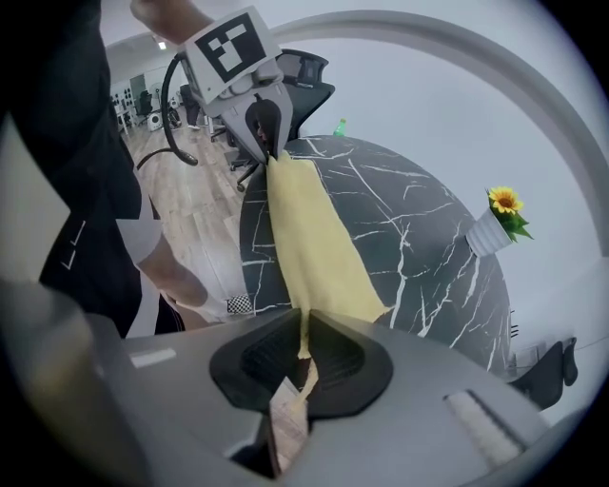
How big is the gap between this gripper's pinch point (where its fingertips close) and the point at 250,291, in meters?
0.04

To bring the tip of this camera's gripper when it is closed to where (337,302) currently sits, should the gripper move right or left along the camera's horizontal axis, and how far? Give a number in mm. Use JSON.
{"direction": "right", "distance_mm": 35}

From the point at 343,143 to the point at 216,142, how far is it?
226.0 centimetres

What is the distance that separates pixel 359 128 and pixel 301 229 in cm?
90.7

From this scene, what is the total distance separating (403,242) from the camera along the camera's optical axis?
190mm

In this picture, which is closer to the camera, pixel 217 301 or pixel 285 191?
pixel 285 191

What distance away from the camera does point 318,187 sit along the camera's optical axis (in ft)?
0.65

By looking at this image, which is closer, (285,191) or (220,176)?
(285,191)

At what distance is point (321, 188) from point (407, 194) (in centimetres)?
22.9

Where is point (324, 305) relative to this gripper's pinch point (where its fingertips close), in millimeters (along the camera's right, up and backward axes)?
(22, -7, -17)

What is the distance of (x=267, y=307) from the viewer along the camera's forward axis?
11.1 cm

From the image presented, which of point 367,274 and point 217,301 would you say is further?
point 217,301

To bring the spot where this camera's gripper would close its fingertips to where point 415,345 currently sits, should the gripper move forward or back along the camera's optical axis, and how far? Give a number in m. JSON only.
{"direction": "back", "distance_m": 0.058}

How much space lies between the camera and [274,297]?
0.12 metres

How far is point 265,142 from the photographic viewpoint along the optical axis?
0.21m

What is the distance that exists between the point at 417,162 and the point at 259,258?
33.23 inches

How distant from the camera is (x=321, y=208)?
7.01 inches

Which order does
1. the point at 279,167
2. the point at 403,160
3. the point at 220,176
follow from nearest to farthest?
the point at 279,167
the point at 403,160
the point at 220,176

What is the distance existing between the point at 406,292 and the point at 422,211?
0.694 feet

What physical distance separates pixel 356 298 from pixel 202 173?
1778 mm

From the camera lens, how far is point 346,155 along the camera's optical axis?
32.5cm

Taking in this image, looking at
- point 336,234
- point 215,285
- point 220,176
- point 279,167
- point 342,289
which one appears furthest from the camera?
point 220,176

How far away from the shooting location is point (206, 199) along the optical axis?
1.06 metres

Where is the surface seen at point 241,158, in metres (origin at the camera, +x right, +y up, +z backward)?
(-0.722, 0.882, -1.344)

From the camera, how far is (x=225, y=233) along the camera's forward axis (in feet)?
3.05

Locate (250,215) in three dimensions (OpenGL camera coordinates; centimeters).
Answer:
(-6.8, 2.9, -16.2)

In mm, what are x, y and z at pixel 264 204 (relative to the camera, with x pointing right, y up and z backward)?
(-56, 46, -175)
